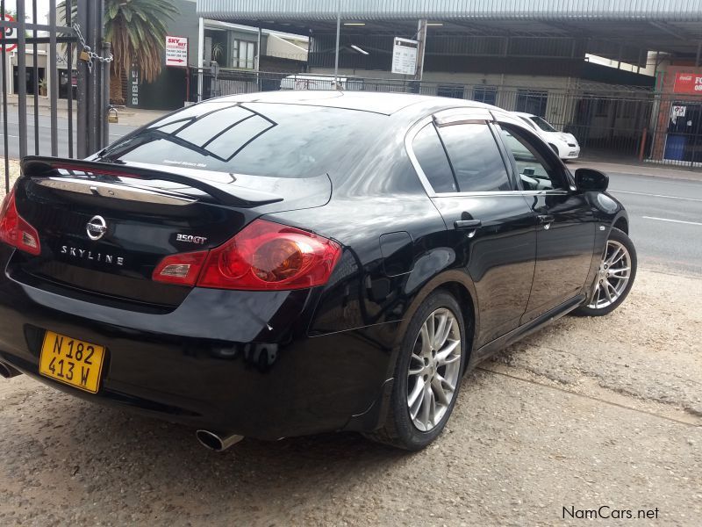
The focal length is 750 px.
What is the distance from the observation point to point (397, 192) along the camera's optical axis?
3225 mm

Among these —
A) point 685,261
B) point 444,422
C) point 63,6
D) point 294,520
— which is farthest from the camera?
point 63,6

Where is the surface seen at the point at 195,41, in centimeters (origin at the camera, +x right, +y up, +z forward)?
(-1014, 1443, 4900)

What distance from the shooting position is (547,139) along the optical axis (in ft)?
70.5

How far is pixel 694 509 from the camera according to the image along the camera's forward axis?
297 centimetres

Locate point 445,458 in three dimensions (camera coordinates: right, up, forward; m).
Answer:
(0.41, -0.85, 3.26)

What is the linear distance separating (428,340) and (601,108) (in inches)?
1176

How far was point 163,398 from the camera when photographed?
262 cm

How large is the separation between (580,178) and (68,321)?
335cm

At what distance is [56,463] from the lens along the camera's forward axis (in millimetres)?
3043

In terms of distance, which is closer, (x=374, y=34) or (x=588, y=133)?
(x=588, y=133)

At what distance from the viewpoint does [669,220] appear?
1214cm

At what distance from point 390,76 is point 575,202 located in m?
36.4

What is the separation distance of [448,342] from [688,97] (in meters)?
25.8

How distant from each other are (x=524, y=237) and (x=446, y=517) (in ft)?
5.48

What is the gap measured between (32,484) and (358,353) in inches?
53.4

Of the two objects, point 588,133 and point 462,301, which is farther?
point 588,133

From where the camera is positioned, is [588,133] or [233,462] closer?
[233,462]

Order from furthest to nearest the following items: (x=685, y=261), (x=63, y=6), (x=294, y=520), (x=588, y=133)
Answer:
(x=63, y=6), (x=588, y=133), (x=685, y=261), (x=294, y=520)

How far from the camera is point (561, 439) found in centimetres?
351

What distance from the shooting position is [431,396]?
331 centimetres

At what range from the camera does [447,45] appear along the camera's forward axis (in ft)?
123

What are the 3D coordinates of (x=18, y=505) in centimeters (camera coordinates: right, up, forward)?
(-121, -88, 274)
